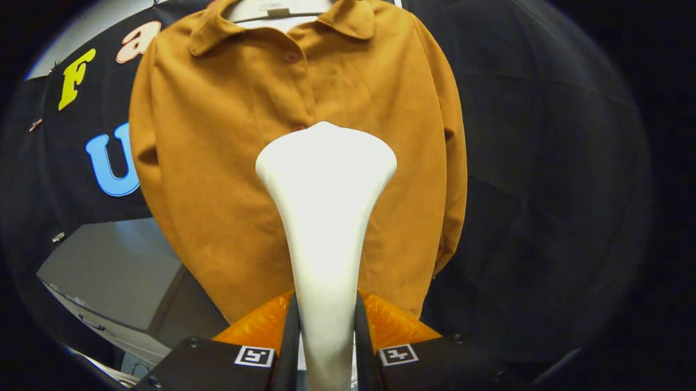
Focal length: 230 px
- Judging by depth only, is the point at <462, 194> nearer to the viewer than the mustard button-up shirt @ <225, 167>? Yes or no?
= No
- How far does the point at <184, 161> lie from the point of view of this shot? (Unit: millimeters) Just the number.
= 208
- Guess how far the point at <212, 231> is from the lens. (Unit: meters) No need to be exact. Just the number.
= 0.24
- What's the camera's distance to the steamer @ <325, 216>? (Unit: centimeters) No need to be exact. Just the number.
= 13
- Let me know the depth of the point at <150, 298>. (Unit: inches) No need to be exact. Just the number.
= 6
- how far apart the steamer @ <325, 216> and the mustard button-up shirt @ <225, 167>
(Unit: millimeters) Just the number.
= 164
